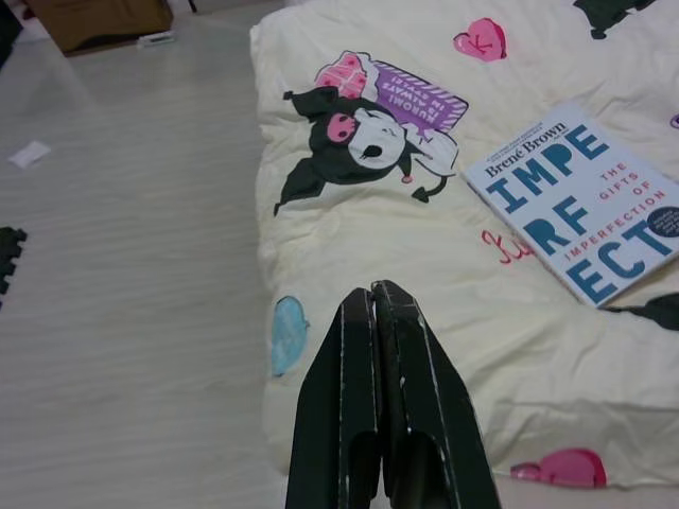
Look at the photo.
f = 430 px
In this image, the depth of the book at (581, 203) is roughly 44.2 cm.
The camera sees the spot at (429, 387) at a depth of 7.1 cm.
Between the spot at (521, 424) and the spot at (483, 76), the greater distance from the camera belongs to the spot at (483, 76).
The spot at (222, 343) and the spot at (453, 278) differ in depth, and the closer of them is the spot at (453, 278).
